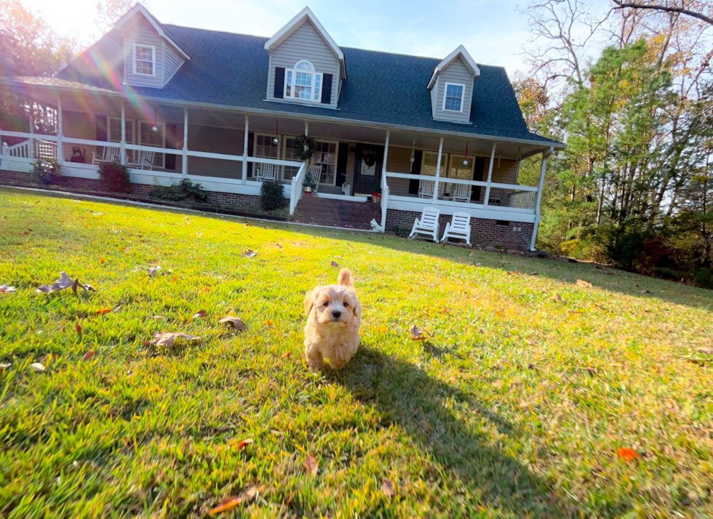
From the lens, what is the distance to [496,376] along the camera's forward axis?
2.36 m

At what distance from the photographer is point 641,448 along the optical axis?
1668mm

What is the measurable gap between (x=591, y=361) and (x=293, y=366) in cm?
242

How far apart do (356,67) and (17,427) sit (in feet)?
61.4

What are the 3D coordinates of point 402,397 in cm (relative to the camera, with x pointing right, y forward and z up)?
(28, 201, -85)

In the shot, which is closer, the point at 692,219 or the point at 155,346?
the point at 155,346

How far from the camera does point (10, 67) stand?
22344mm

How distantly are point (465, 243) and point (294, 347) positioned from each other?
1095cm

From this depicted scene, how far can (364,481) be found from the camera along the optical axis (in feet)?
4.48

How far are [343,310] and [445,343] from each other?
46.0 inches

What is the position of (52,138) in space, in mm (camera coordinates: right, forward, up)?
(-11889, 12727, 4730)

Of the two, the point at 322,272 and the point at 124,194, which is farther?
the point at 124,194

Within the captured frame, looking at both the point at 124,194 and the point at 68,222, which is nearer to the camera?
the point at 68,222

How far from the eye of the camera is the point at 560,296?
4.96 metres

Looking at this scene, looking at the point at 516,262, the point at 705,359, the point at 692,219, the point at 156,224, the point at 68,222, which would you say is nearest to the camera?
the point at 705,359

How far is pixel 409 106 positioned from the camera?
1514 cm

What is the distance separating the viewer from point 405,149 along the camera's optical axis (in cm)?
1619

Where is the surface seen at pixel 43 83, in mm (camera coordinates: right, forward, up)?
(-11727, 12203, 6606)

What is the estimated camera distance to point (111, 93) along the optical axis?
12211mm

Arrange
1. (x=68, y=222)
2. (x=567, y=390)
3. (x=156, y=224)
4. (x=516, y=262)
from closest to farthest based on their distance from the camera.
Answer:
1. (x=567, y=390)
2. (x=68, y=222)
3. (x=156, y=224)
4. (x=516, y=262)

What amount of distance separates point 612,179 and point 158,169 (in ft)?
65.2

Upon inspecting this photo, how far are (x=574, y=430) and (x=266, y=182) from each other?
40.1 feet

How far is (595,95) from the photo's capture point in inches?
554
